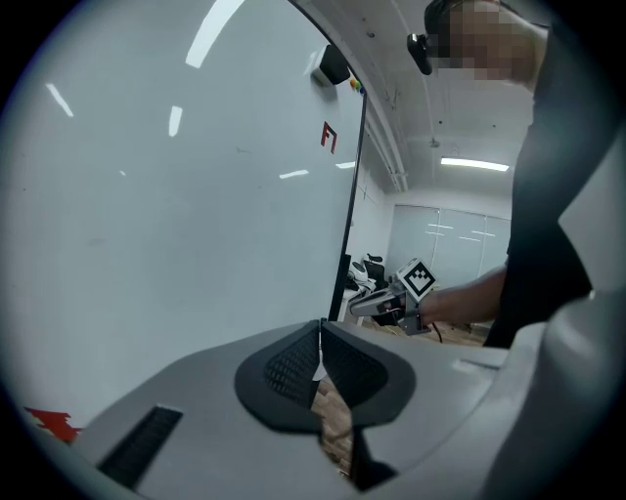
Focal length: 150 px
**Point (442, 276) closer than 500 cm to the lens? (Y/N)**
Y

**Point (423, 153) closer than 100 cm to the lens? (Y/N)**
N

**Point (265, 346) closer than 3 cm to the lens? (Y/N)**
N

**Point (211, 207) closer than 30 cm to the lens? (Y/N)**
Y

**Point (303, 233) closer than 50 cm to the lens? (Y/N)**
Y

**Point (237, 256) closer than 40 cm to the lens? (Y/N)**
Y

